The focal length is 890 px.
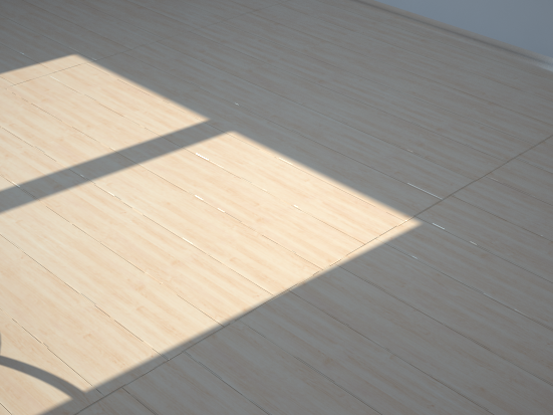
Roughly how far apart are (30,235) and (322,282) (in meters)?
1.23

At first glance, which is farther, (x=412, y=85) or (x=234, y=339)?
(x=412, y=85)

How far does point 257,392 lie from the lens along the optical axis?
287 cm

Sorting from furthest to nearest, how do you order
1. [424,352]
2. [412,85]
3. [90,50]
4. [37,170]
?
[90,50] → [412,85] → [37,170] → [424,352]

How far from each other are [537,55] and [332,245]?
7.73 feet

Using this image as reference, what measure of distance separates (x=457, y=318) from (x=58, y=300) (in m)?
1.46

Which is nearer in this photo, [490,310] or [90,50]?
[490,310]

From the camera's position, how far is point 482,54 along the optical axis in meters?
5.33

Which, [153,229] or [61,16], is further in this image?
[61,16]

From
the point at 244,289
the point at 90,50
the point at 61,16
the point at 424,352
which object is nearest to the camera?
the point at 424,352

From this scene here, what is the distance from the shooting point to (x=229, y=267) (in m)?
3.48

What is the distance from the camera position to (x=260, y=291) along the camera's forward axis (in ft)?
11.0

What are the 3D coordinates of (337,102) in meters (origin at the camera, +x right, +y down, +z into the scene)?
(0.33, -0.55, 4.76)

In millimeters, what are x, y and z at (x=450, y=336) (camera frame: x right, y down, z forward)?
(613, 454, 3091)

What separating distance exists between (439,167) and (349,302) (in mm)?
1141

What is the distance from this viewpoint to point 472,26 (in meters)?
5.52

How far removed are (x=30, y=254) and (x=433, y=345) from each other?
1628 millimetres

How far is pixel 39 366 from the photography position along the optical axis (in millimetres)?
3013

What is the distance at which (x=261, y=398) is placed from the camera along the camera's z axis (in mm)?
2848

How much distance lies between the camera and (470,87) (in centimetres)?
492

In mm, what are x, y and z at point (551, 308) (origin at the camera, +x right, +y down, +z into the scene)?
(1016, 373, 3210)

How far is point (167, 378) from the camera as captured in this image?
2.94m

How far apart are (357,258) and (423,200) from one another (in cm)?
55
